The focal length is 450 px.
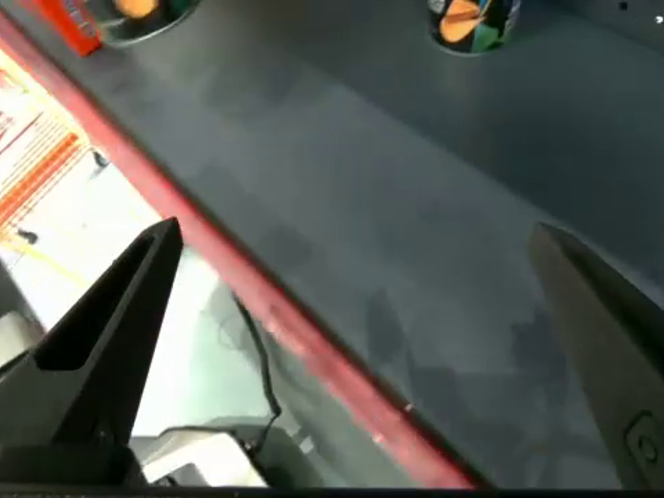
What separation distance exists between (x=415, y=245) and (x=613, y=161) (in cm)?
14.9

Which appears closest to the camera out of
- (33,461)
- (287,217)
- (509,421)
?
(33,461)

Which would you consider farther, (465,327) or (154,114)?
(154,114)

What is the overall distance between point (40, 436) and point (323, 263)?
0.836 feet

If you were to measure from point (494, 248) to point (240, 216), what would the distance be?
18.3 cm

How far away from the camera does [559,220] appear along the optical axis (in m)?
0.304

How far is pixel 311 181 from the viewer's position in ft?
1.127

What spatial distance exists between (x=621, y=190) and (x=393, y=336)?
0.183m

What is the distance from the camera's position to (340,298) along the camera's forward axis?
30.5 centimetres

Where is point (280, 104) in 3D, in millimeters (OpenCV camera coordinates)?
(-43, -120, 376)

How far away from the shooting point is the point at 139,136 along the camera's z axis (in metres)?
0.388

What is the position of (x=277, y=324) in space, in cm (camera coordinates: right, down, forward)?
(-3.8, 5.2, 31.6)

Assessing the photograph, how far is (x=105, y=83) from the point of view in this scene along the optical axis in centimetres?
42.0

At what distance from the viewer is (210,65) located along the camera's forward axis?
405 mm

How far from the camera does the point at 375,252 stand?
31.4 cm

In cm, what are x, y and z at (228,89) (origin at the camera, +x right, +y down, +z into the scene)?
(-8.9, -13.8, 39.0)

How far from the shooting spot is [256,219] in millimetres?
338

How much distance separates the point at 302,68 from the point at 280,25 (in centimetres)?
5.9

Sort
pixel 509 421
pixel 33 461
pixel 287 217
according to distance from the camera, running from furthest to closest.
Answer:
pixel 287 217 > pixel 509 421 > pixel 33 461

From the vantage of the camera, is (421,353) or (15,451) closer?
(15,451)

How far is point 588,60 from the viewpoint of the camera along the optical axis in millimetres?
347

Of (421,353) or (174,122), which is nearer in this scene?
(421,353)

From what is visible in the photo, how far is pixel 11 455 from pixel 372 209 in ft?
0.927
